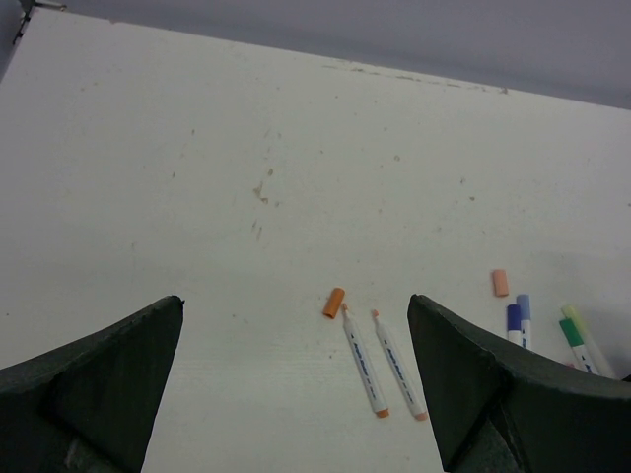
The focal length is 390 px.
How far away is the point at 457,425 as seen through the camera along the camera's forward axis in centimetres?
10.1

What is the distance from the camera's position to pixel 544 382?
7.0cm

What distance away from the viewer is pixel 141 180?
411 mm

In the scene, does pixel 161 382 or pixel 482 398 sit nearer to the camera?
pixel 482 398

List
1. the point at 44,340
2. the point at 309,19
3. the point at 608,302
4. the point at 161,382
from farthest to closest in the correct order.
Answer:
1. the point at 309,19
2. the point at 608,302
3. the point at 44,340
4. the point at 161,382

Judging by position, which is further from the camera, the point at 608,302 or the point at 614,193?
the point at 614,193

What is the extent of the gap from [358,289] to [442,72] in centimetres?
38.2

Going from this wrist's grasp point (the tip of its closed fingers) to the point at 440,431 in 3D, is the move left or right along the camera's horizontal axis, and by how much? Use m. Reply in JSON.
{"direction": "right", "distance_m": 0.044}

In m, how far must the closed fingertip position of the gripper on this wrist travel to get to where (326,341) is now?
0.24

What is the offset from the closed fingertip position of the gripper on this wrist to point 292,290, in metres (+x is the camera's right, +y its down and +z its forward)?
(-0.022, 0.027, 0.245)

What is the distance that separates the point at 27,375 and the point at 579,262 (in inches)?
21.85

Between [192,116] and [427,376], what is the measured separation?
42.7 cm

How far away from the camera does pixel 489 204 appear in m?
0.49

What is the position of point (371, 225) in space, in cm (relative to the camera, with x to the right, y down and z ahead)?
(5.7, -1.7, 44.3)

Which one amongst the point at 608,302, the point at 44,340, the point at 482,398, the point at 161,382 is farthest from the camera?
the point at 608,302

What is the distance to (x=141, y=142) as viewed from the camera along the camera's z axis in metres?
0.43

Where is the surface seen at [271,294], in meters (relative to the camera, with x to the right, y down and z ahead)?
(-0.050, 0.055, 0.388)

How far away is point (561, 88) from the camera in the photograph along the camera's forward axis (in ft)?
2.00

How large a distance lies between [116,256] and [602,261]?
57.2 cm

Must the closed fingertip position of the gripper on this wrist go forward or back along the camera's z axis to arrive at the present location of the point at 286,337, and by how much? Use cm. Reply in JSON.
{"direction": "forward", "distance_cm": 22.5}

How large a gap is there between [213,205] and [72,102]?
20.7 cm

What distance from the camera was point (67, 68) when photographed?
453 millimetres

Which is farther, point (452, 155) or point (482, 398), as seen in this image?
point (452, 155)

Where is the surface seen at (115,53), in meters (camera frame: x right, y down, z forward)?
(-0.257, -0.232, 0.474)

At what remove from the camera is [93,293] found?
356 millimetres

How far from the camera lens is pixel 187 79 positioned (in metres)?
0.48

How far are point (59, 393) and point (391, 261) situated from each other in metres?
0.38
